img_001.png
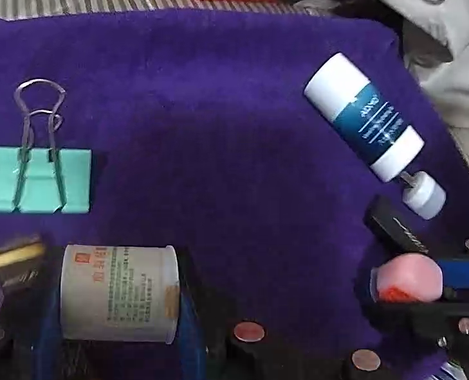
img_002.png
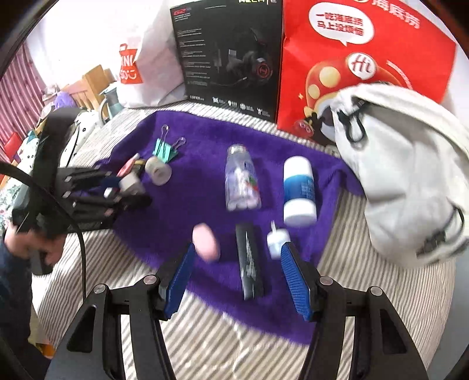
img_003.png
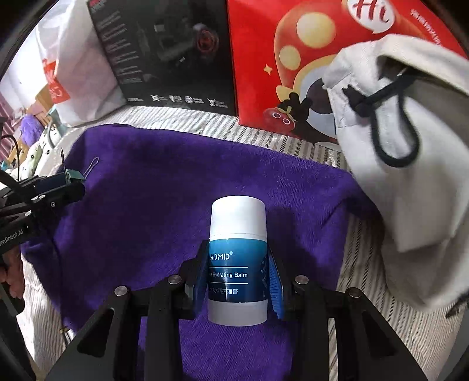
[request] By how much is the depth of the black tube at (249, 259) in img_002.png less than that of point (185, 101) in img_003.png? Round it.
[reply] 4 cm
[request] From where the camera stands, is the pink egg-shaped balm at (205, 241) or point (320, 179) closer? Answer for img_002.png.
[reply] the pink egg-shaped balm at (205, 241)
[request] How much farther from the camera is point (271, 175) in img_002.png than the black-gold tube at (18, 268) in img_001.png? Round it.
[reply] 11 cm
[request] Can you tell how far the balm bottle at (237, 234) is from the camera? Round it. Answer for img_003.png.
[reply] 9 cm
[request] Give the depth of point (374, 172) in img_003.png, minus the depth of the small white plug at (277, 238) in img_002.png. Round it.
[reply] -10 cm
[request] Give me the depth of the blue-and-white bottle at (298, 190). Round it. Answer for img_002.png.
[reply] 18 cm
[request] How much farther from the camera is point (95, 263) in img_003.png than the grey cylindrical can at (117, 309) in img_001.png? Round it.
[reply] 4 cm
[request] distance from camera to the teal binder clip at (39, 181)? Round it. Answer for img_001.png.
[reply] 14 cm
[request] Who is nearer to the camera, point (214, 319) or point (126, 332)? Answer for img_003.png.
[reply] point (126, 332)
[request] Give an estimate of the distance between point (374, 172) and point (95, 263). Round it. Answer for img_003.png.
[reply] 24 cm
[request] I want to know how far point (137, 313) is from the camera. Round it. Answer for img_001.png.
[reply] 10 cm
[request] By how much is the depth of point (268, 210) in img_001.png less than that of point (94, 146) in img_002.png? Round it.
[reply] 13 cm
